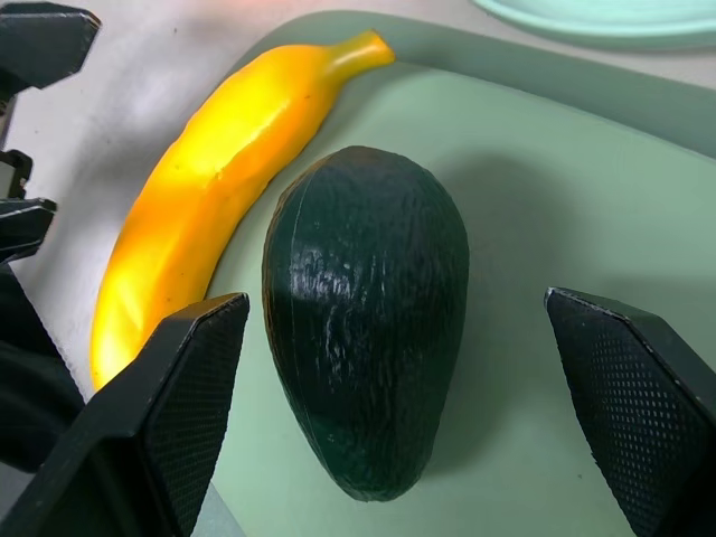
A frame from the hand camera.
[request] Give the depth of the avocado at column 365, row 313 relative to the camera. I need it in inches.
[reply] 3.5 inches
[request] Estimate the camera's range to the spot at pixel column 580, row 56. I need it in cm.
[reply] 13.8 centimeters
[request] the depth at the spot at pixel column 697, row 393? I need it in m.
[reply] 0.060 meters
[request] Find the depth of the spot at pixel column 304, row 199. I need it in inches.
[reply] 4.0 inches
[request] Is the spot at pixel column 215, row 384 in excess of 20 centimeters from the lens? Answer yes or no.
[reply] no
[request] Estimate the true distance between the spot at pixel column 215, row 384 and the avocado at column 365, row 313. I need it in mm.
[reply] 31 millimeters
